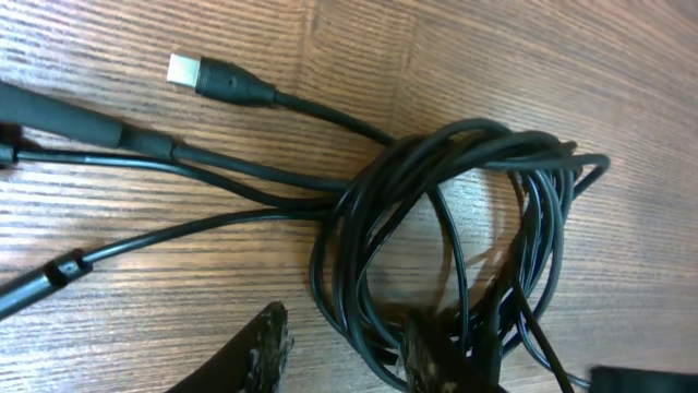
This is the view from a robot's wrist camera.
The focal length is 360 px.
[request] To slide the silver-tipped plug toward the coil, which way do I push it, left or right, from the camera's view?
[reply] right
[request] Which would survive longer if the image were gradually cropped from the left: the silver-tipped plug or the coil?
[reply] the coil
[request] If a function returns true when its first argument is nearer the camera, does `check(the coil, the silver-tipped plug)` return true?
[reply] no
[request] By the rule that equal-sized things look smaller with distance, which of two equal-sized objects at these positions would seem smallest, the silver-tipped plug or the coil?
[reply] the coil
